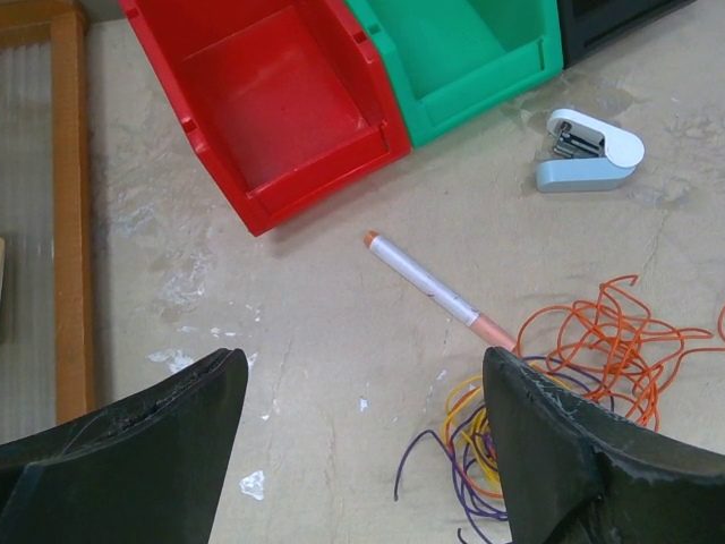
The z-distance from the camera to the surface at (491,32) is 37 centimeters.
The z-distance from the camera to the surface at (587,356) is 31 centimeters.
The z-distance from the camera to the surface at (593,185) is 32 centimeters.
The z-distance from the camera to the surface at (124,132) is 38 centimeters.
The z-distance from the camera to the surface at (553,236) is 33 centimeters.
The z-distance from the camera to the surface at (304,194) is 32 centimeters.
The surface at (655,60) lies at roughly 36 centimeters from the camera.
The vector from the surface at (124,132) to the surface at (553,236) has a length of 33 centimeters.
